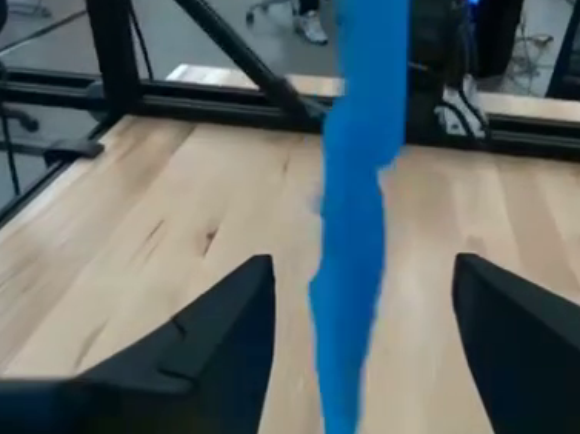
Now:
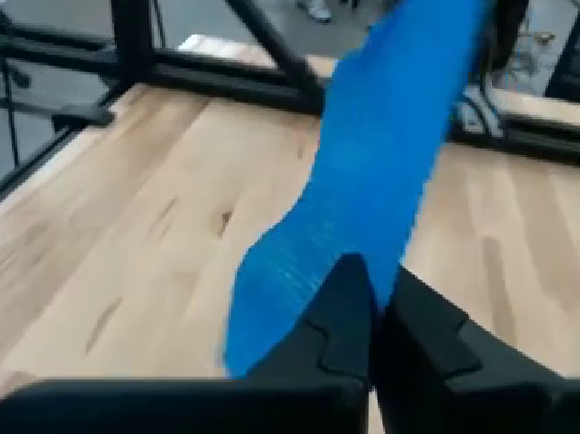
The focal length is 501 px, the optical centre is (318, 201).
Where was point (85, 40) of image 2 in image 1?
[76, 78]
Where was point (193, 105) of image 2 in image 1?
[180, 131]
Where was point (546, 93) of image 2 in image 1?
[547, 94]
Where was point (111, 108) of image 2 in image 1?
[100, 140]
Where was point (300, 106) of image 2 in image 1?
[284, 124]
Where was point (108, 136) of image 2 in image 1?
[97, 167]
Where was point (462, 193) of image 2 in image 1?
[446, 195]
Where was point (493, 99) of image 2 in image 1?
[475, 101]
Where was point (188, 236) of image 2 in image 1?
[173, 257]
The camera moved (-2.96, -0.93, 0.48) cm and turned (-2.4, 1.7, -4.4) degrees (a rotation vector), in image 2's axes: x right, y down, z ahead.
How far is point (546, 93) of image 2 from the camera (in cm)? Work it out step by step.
Same point in image 1: (547, 94)
Lens distortion: small
With the camera's turn undone = (547, 94) rotated by (2.4, -1.7, 4.4) degrees = (540, 91)
Shift in x = 540 - 546 = -6 px, too small to triangulate
Depth by eye ≈ 242.0 cm
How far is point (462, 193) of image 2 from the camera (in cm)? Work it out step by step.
Same point in image 1: (446, 195)
Lens distortion: small
With the camera's turn undone = (446, 195) rotated by (2.4, -1.7, 4.4) degrees = (431, 183)
Shift in x = 431 - 462 = -31 px
Pixels from centre = 431 - 318 = 113 px
Depth = (focal length × move right - pixels from centre × move ahead) / shift = (501 × (-2.96) - 113 × 0.48) / (-31) = (-1482.96 - 54.24) / (-31) = -1537.2 / (-31) = 49.6 cm
